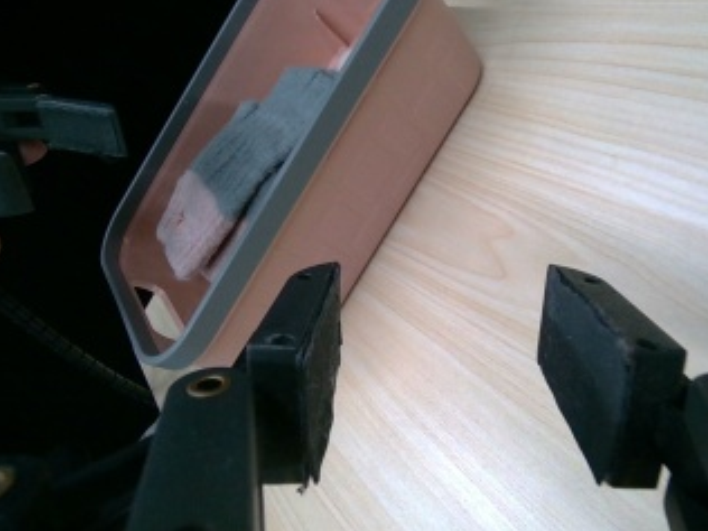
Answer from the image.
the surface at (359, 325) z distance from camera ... 11.6 inches.
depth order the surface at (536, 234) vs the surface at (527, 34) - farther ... The surface at (527, 34).
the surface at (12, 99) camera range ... 9.6 inches.
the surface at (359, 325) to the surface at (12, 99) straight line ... 8.2 inches.
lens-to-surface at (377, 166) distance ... 10.8 inches.
